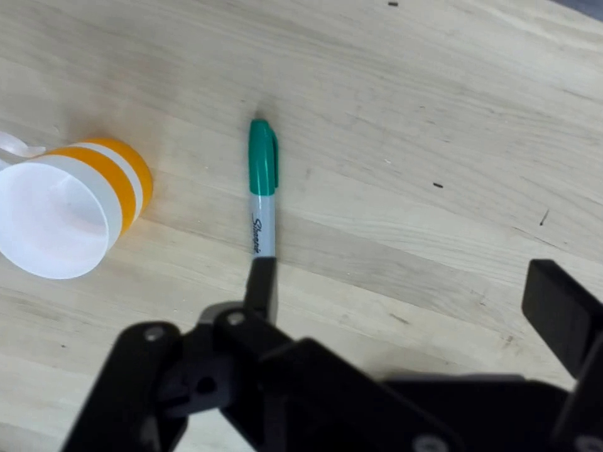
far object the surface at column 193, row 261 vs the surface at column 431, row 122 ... The surface at column 193, row 261
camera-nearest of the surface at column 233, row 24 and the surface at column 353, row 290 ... The surface at column 233, row 24
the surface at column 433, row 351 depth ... 395 millimeters
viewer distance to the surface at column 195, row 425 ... 444 millimeters
